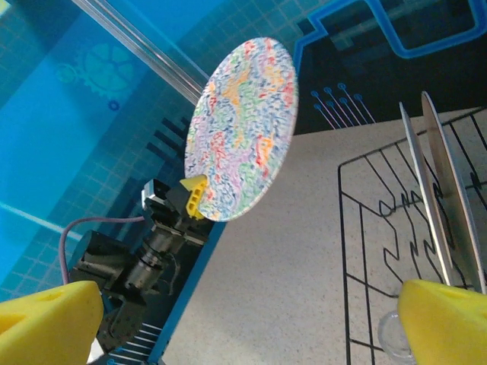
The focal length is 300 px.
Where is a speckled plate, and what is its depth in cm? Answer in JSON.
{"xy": [246, 112], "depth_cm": 39.4}
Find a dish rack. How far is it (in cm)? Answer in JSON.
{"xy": [388, 247], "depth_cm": 50.8}
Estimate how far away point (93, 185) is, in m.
0.739
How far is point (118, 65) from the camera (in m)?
0.768
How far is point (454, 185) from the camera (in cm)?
26.6
